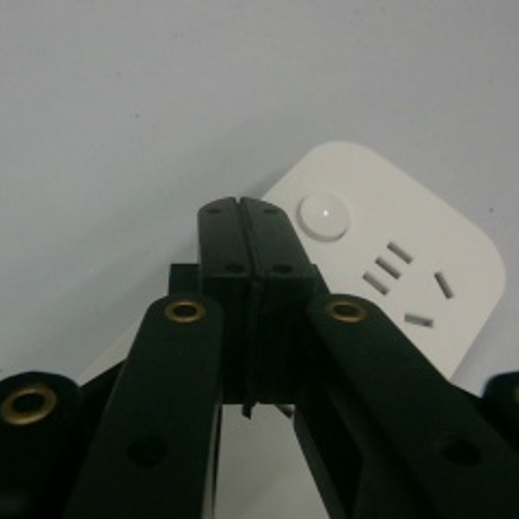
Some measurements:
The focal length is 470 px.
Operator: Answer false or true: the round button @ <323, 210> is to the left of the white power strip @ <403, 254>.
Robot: true
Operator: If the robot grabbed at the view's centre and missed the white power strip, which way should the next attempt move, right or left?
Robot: right
